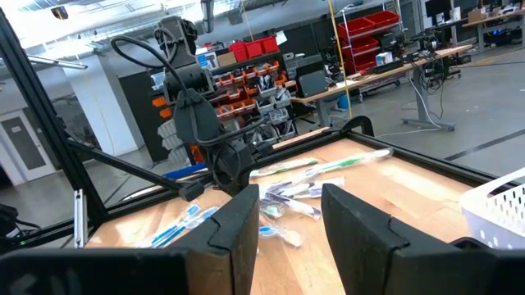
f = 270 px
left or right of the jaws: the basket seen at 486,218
right
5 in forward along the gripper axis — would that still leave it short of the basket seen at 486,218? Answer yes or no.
no
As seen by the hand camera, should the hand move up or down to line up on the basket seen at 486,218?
down
